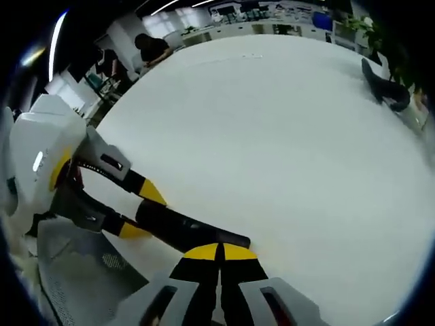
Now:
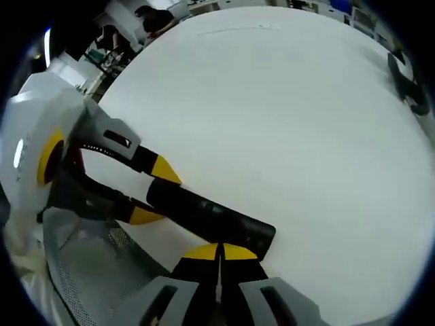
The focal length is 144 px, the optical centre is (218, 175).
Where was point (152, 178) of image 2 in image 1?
[141, 199]
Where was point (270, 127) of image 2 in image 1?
[243, 149]
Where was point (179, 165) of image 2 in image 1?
[164, 187]
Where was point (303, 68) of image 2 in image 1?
[277, 92]
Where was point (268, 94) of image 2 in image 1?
[243, 120]
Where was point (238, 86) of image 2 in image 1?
[217, 116]
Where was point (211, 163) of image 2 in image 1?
[191, 184]
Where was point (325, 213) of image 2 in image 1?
[301, 222]
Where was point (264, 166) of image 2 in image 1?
[237, 183]
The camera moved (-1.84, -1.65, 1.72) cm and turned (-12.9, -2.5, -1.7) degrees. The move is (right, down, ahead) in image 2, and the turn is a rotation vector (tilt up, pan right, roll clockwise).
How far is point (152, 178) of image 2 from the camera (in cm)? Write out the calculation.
Match in image 1: (141, 199)
Lens distortion: too large to triangulate
Depth: about 19.0 cm
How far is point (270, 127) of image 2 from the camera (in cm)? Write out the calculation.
Match in image 1: (243, 149)
Lens distortion: too large to triangulate
Depth: about 15.2 cm
